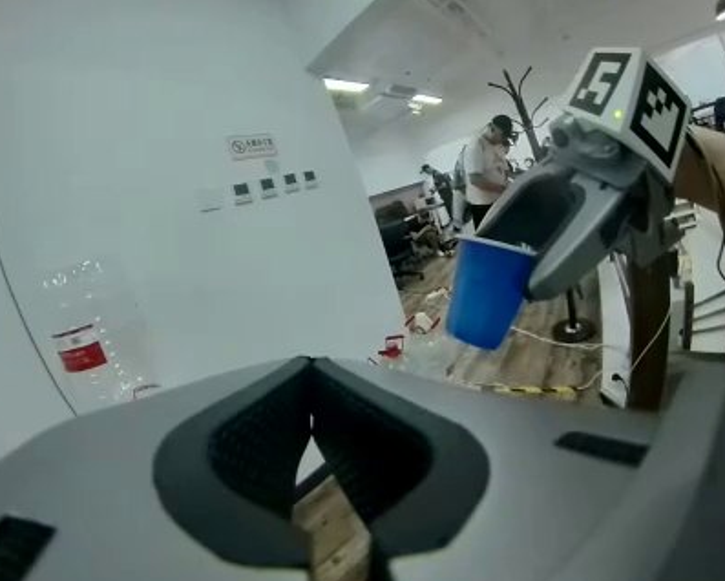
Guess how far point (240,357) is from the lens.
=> 104.9 cm
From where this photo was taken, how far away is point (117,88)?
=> 60.8 cm
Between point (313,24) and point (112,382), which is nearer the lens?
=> point (112,382)
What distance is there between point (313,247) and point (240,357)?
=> 61.1 cm
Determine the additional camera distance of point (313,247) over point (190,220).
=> 43.0 cm
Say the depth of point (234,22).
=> 94.2 cm
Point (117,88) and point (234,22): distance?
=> 82.9 cm
